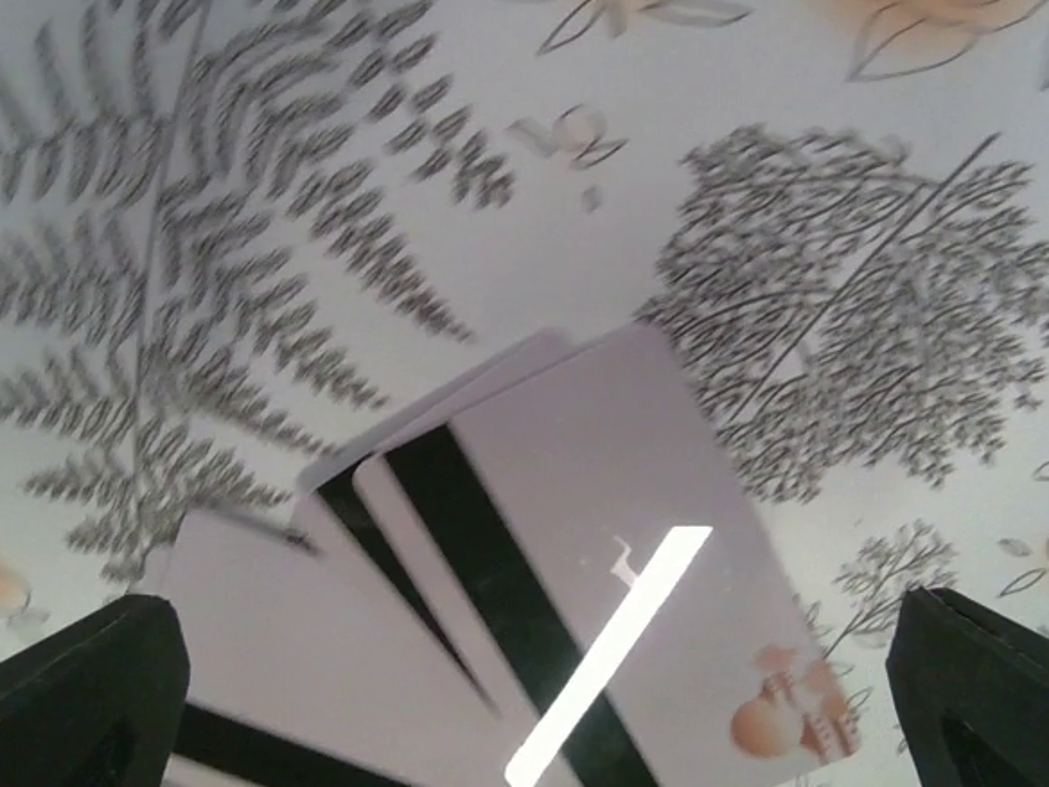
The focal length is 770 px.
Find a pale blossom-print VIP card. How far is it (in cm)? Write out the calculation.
Pixel: (572, 477)
Edges: (505, 660), (760, 528)
Apparent size = sqrt((760 - 505)**2 + (660 - 528)**2) = 287 px
True size ~ 4.9 cm
Distance = focal length * true size / apparent size = 770 * 4.9 / 287 = 13.1 cm
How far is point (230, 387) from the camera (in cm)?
12.4
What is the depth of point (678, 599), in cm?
12.8
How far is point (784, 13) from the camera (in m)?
0.101
